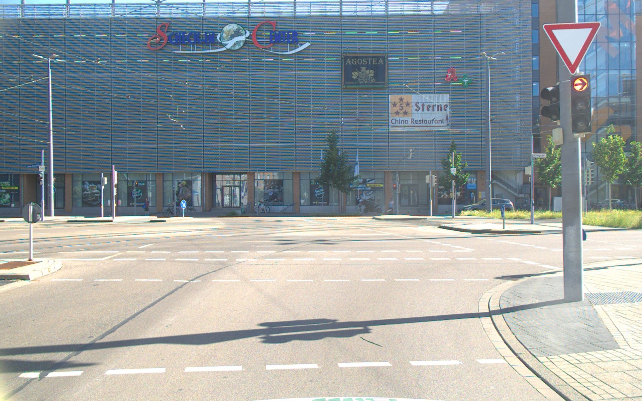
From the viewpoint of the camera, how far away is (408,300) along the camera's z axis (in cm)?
829

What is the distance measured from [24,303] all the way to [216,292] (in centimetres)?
271

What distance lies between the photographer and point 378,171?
63.0 metres

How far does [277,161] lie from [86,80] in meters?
25.4

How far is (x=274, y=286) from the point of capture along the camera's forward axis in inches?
364

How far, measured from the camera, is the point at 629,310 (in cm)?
707

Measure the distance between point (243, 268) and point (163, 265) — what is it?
1.78 metres

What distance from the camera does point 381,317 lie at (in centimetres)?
705

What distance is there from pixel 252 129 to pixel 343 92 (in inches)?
445

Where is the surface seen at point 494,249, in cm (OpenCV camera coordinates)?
(489, 144, 1568)

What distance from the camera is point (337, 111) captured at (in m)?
62.6

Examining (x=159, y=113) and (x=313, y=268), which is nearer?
(x=313, y=268)

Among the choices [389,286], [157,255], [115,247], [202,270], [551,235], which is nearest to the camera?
[389,286]

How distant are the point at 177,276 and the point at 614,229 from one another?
19.8m

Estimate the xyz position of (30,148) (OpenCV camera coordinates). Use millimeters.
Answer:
(-34679, -5396, 63300)

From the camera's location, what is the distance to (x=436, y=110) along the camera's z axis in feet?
205

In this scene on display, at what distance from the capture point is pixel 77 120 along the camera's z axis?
63.1 meters

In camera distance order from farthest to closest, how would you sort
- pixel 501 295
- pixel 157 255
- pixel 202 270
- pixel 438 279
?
pixel 157 255 → pixel 202 270 → pixel 438 279 → pixel 501 295

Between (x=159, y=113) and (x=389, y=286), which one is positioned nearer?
(x=389, y=286)

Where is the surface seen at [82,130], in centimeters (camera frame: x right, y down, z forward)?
(-2843, -749, 6303)

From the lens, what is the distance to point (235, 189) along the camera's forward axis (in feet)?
214

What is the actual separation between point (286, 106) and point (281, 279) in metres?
53.9

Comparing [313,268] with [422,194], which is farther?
[422,194]
